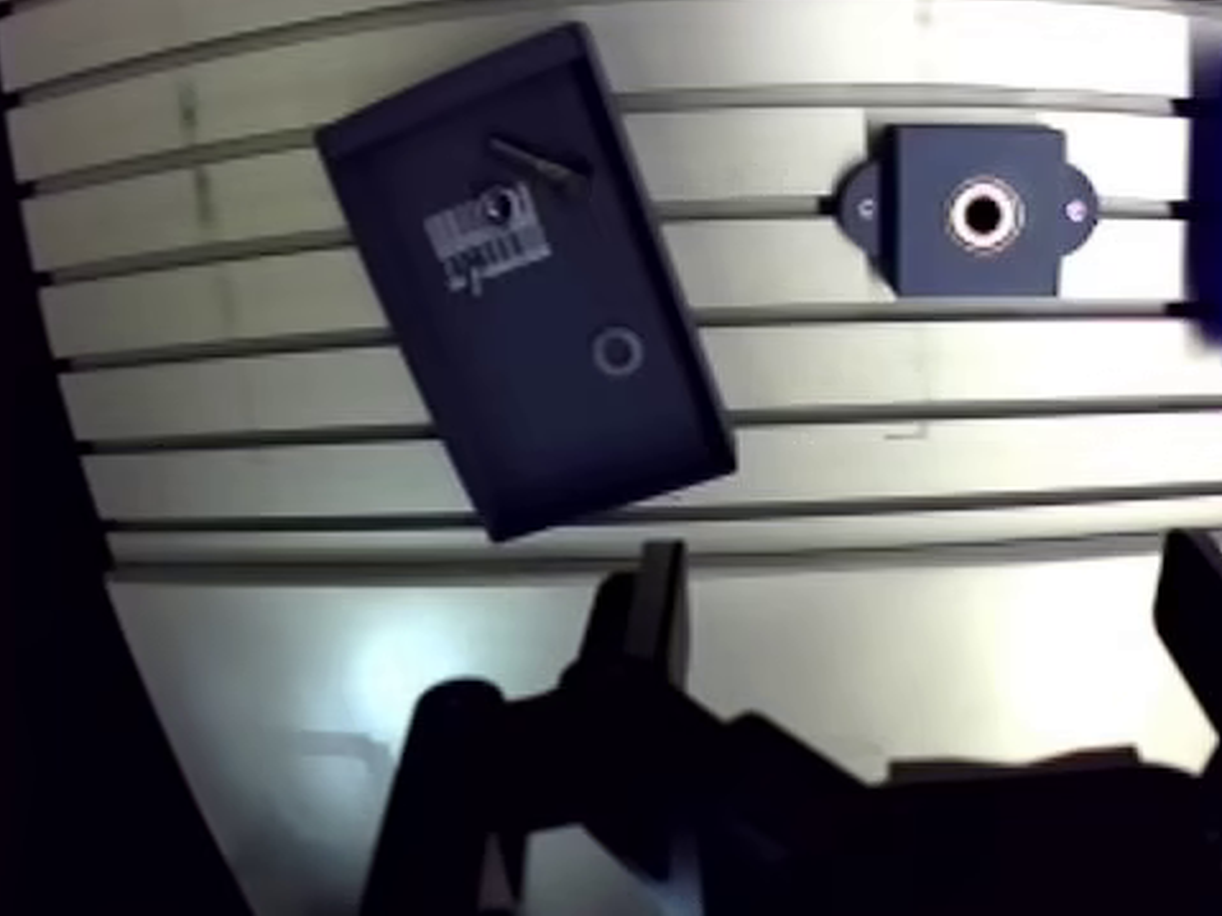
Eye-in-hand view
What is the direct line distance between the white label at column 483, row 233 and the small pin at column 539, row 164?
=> It comes to 4.4 centimeters.
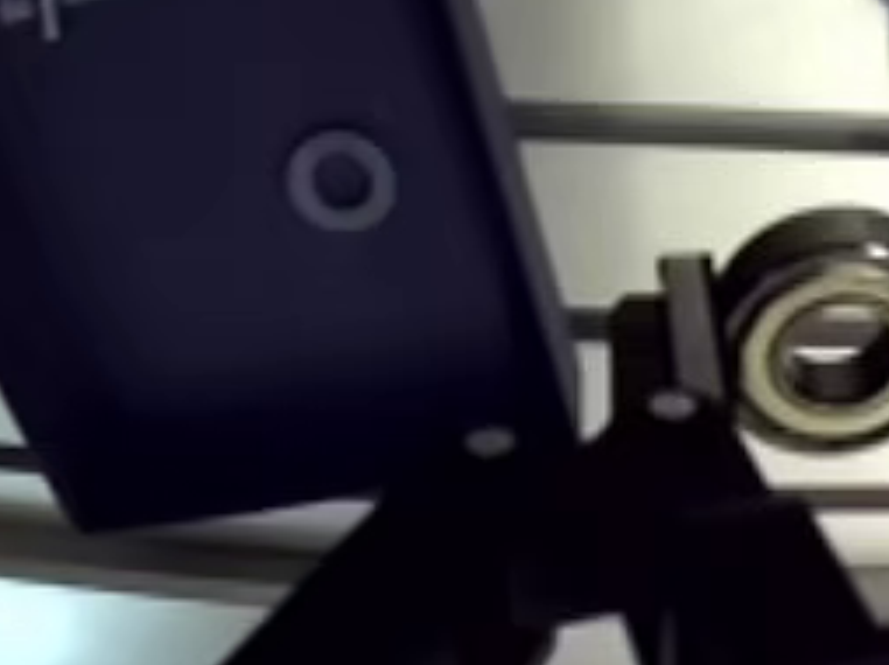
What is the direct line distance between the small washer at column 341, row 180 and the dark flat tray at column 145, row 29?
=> It comes to 5.3 centimeters.
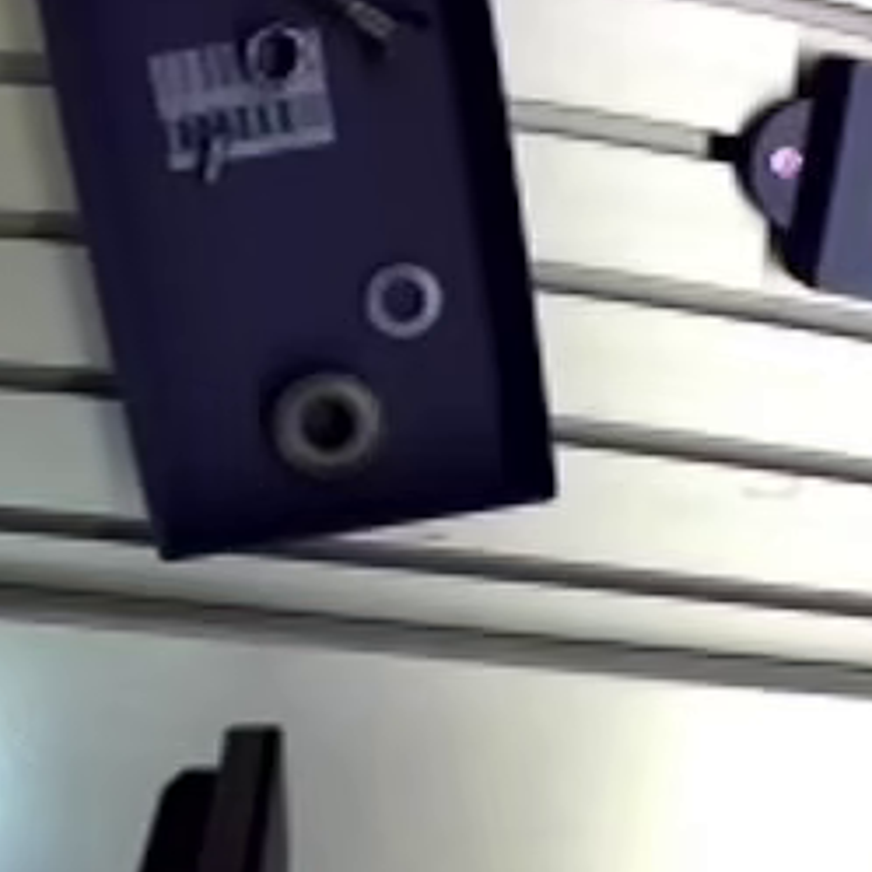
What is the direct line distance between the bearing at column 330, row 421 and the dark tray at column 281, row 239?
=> It comes to 6.0 centimeters.
